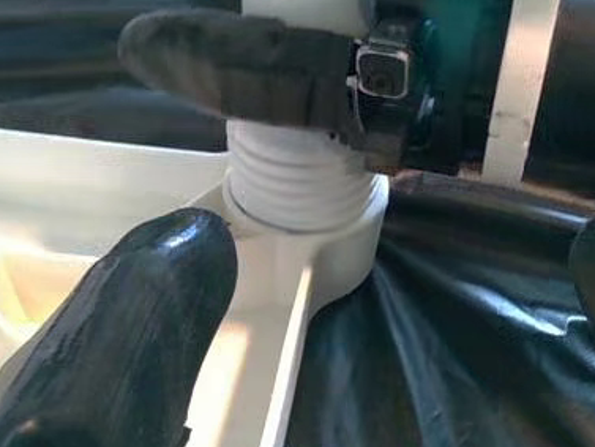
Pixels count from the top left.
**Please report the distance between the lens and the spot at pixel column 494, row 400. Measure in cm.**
20.1 cm from the camera.

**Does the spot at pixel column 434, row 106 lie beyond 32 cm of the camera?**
No

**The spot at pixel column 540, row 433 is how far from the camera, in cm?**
Around 19.1 cm.

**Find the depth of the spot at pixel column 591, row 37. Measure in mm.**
The spot at pixel column 591, row 37 sits about 128 mm away.

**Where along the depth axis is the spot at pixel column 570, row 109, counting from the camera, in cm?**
It's 13.2 cm away.

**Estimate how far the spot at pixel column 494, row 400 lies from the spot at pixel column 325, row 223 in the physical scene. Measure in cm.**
Roughly 7.6 cm in a straight line.

